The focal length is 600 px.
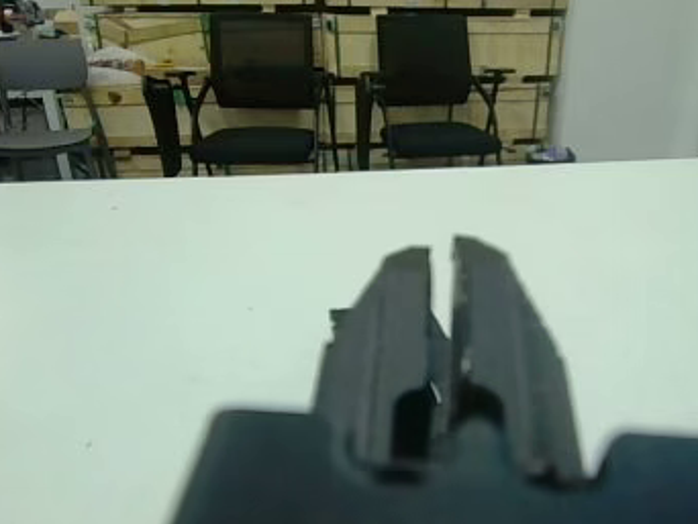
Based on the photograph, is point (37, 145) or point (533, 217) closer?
point (533, 217)

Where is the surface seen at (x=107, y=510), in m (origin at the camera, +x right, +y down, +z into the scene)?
(-0.089, 0.093, 0.232)

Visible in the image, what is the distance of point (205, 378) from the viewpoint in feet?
1.020

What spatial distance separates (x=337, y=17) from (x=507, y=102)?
0.827 meters

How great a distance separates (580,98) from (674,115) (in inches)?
16.04

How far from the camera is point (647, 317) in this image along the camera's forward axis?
337 millimetres

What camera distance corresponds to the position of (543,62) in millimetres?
2675

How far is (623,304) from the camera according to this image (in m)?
0.353

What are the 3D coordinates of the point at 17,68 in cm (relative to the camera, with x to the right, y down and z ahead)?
(-128.5, -75.2, 263.2)

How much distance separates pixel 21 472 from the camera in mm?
257

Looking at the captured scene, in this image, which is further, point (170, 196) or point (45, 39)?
point (45, 39)

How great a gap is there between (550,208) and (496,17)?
7.848 feet

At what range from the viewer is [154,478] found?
247mm

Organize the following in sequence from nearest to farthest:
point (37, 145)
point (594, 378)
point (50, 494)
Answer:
point (50, 494) → point (594, 378) → point (37, 145)

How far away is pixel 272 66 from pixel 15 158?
3.297ft

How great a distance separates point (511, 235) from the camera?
464mm

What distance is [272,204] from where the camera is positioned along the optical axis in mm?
554

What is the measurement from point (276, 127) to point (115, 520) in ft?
8.284

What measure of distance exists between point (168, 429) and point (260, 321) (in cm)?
10.1

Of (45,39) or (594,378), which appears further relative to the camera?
(45,39)

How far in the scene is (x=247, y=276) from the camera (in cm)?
42.0

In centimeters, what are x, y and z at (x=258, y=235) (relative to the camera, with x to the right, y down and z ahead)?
(-7.0, -2.0, 48.8)

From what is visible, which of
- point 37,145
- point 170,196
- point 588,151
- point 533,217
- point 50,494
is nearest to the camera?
point 50,494
